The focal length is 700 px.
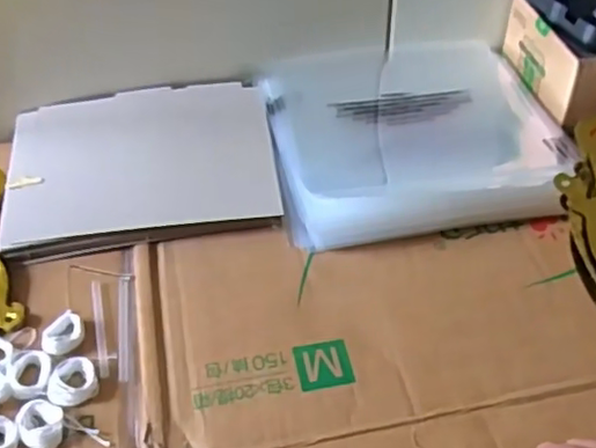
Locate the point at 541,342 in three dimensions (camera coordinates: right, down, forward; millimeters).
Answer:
(153, 75, 444)

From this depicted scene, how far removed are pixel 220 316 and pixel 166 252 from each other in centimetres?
7.4

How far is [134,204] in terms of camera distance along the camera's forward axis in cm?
53.9

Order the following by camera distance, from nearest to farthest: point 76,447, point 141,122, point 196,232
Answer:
point 76,447 → point 196,232 → point 141,122

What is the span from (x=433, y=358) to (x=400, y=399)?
37mm

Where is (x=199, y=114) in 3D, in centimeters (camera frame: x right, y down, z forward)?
(-8.5, -9.5, 60.5)

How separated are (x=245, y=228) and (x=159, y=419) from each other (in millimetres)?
164

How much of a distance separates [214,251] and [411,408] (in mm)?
182

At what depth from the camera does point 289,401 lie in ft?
1.372

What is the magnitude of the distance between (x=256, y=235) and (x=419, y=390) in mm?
170

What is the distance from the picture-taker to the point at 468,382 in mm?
426

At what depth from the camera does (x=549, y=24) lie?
583mm

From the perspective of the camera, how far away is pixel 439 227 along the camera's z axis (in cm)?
51.3

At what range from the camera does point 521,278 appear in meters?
0.480

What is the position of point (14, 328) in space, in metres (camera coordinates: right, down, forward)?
(-0.187, 0.069, 0.460)

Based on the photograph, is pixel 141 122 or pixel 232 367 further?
pixel 141 122

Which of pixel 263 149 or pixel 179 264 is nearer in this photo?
pixel 179 264

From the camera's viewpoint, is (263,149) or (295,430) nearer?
(295,430)

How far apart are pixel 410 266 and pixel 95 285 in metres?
0.220

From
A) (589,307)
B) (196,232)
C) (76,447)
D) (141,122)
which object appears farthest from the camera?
(141,122)

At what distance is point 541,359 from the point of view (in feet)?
1.427

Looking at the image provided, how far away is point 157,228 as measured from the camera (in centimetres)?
52.5

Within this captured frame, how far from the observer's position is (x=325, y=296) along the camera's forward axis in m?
0.474
